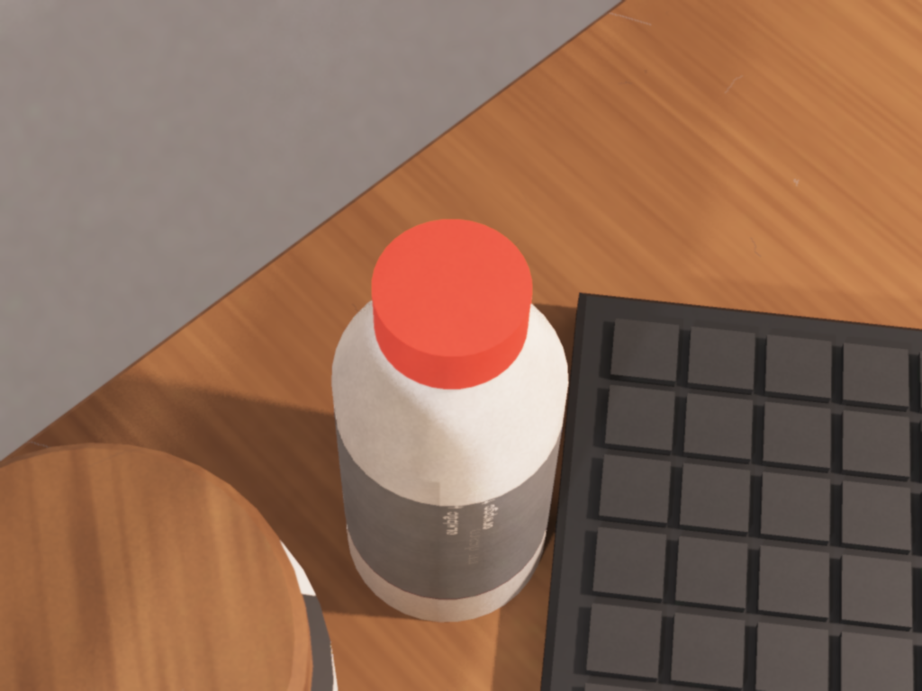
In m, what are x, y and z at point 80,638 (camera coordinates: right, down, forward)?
(-0.059, 0.045, 0.266)

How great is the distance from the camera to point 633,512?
405 mm

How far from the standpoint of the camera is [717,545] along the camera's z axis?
15.78 inches

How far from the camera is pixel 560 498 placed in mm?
411

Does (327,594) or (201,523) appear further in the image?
(327,594)

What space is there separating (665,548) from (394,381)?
104 mm

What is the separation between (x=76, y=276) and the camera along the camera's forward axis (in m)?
1.268

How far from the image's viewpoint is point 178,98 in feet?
4.426

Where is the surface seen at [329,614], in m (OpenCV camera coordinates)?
(-0.031, 0.064, 0.409)

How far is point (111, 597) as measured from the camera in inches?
10.62

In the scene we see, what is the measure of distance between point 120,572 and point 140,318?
997 millimetres

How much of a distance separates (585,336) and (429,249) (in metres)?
0.114

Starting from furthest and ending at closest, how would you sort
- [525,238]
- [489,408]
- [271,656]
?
[525,238], [489,408], [271,656]

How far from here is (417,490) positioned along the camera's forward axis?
0.345 m

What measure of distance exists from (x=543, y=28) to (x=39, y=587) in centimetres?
116.5

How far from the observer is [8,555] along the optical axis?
27.3 cm

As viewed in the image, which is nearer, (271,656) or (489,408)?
(271,656)
